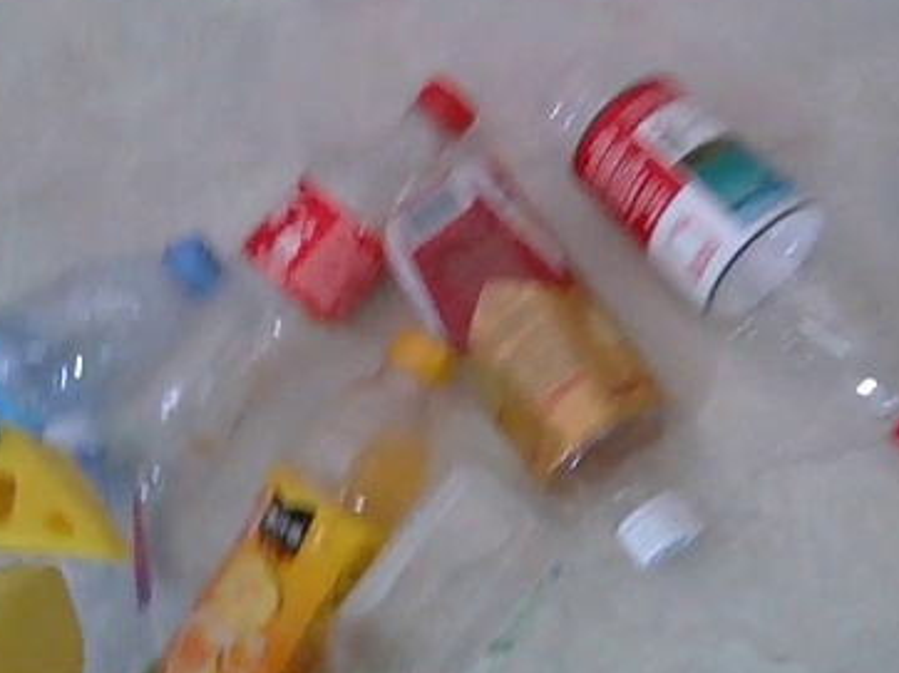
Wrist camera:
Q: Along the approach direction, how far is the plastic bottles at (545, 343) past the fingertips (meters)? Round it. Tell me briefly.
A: 0.26m along the approach axis.
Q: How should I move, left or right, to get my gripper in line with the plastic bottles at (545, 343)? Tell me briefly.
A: For the plastic bottles at (545, 343), it's right.
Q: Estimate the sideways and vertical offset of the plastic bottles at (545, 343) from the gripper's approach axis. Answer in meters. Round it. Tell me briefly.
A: It's 0.01m right and 0.13m down in the gripper's frame.
